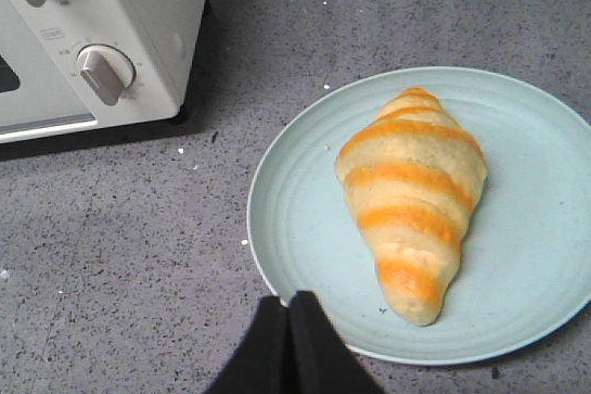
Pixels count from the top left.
Q1. If the golden-brown bread located at (411, 173) slid sideways at a constant speed, which way, left or right, would get it out of the photo sooner?
A1. right

Q2. To shove the pale blue round plate located at (541, 244) toward the middle of the image, which side of it do you press on, right or left?
A2. right

Q3. Reading the camera's view from left to right, is the gripper reached before the golden-brown bread located at (411, 173)?
A3. yes

